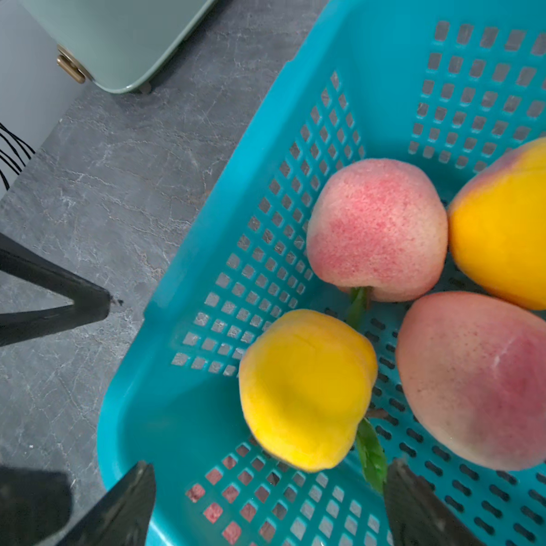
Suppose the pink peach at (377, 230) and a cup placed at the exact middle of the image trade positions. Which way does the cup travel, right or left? Right.
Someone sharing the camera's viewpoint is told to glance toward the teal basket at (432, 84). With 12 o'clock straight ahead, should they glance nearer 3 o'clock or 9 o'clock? 3 o'clock.
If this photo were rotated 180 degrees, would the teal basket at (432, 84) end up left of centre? Yes.
